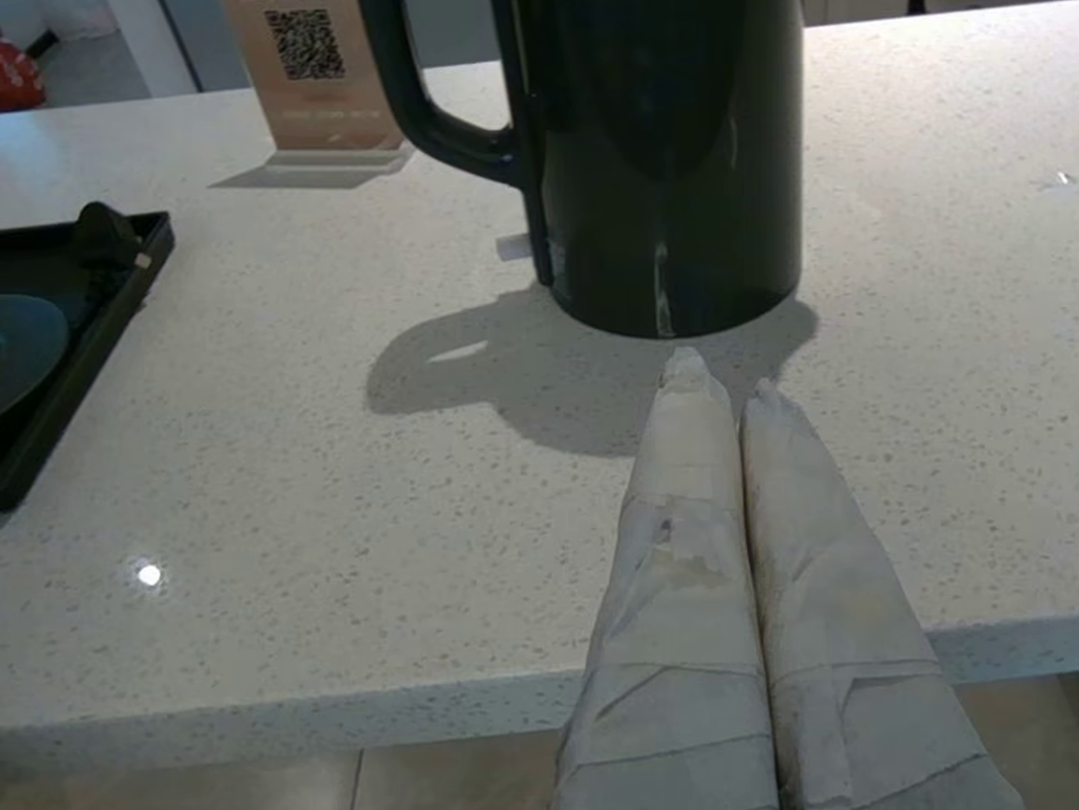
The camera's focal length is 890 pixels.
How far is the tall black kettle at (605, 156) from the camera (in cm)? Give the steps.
Physical span ≈ 17.1 cm
Edges: (430, 156), (800, 156)
Span in the image = 800 - 430 = 370 px
Depth = focal length × physical span / span in the image = 890 × 17.1 / 370 = 41.1 cm
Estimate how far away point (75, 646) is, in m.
0.335
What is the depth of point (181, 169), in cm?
62.7
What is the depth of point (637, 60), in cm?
35.5
